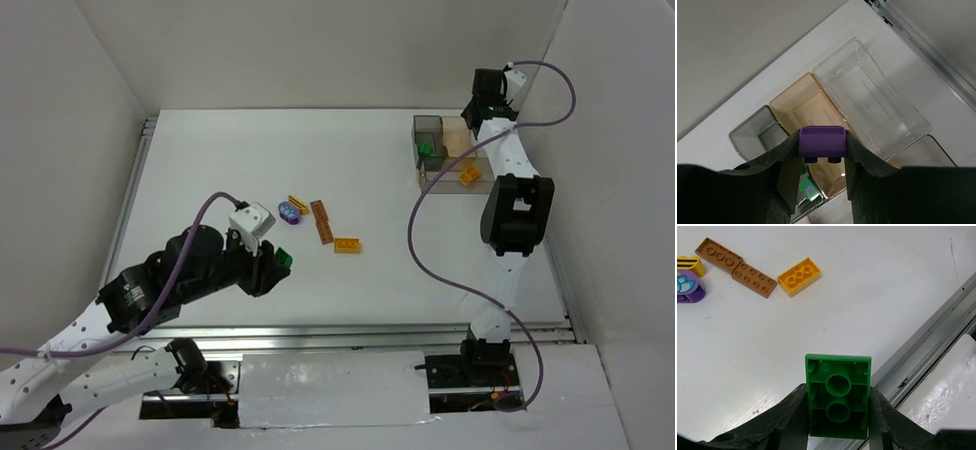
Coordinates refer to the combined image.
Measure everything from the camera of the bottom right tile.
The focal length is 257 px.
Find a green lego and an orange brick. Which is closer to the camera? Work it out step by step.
Green lego: pixel (838, 396), depth ~ 12.9 cm
Orange brick: pixel (800, 274), depth ~ 41.3 cm
Comparison: 12.9 < 41.3
Closer: green lego
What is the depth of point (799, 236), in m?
0.45
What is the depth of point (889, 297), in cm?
45.8
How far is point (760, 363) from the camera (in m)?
0.39
